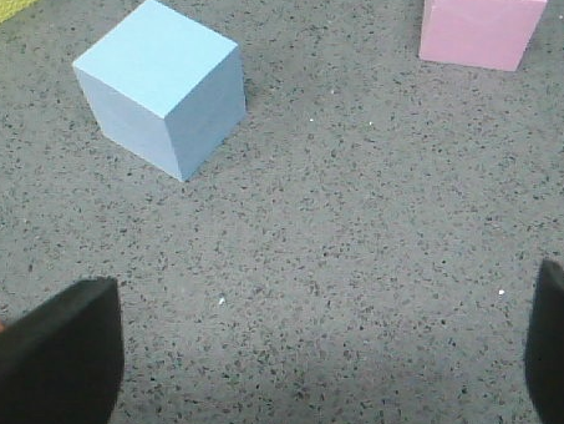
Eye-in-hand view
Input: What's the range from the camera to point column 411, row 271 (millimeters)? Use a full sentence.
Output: In this image, the depth of point column 411, row 271 is roughly 317 mm.
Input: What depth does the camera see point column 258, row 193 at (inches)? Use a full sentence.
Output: The distance from the camera to point column 258, row 193 is 13.4 in.
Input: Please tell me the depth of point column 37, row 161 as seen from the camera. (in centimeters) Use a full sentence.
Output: In this image, the depth of point column 37, row 161 is roughly 35.5 cm.
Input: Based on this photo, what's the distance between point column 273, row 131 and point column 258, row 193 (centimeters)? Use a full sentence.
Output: The vector from point column 273, row 131 to point column 258, row 193 has a length of 4.3 cm.
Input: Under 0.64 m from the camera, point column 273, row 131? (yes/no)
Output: yes
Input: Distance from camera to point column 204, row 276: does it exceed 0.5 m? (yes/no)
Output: no
